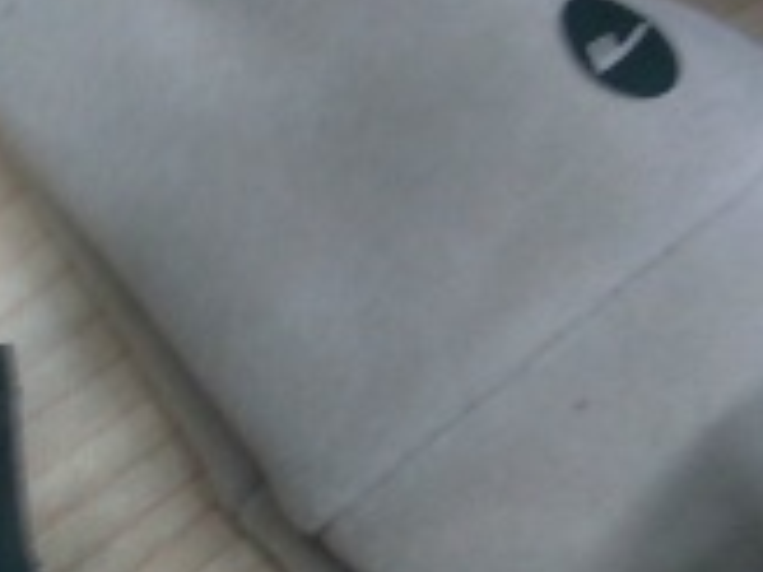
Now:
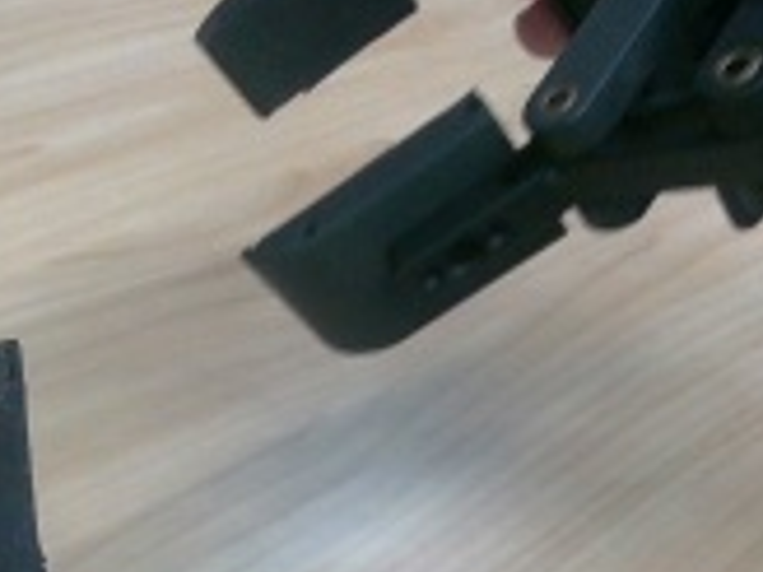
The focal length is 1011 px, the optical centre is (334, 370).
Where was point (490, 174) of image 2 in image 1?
moved
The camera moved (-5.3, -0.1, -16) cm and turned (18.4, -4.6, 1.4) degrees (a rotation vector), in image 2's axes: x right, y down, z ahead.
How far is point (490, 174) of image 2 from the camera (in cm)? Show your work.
In image 1: it moved, so can't triangulate
Depth: about 13.1 cm
